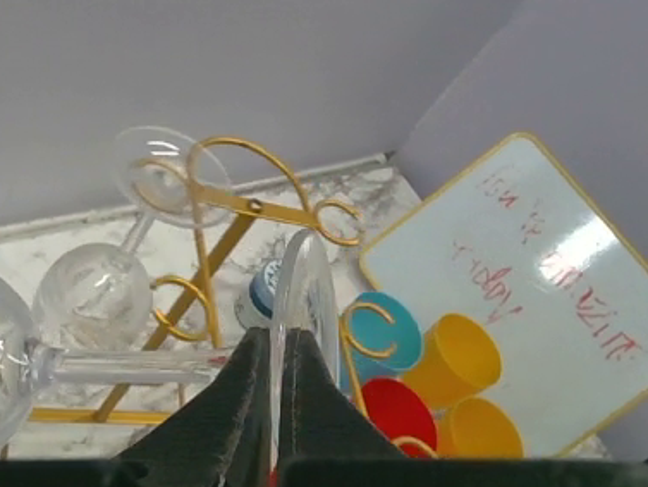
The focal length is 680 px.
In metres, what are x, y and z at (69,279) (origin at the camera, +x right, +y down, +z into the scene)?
(-0.153, 0.022, 0.401)

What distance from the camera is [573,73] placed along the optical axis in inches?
37.12

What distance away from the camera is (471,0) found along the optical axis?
874 mm

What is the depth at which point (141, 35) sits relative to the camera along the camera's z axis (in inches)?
22.77

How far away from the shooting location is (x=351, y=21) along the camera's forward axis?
0.753m

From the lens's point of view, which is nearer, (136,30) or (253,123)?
(136,30)

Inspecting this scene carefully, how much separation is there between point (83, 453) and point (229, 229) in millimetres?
313

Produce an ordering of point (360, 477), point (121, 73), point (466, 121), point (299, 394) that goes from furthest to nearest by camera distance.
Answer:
point (466, 121) → point (121, 73) → point (299, 394) → point (360, 477)

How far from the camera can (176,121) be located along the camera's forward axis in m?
0.715

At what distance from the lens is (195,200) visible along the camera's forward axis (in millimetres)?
358

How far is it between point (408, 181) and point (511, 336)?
404 millimetres

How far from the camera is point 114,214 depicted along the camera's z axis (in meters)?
0.762

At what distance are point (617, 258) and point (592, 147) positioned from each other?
198 mm

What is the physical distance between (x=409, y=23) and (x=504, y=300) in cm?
36.1

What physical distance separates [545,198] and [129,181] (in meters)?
0.640

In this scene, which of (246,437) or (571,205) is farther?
(571,205)

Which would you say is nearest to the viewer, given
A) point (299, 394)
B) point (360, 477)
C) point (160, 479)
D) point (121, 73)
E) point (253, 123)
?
point (360, 477)

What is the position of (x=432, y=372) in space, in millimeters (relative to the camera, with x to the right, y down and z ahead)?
(106, 127, 661)

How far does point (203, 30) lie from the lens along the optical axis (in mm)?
620

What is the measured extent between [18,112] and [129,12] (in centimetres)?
12.8

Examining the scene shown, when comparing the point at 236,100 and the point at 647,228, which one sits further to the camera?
the point at 647,228

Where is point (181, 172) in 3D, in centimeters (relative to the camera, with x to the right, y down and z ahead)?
(-7.6, -3.8, 36.1)

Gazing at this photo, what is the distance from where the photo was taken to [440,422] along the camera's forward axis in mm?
618
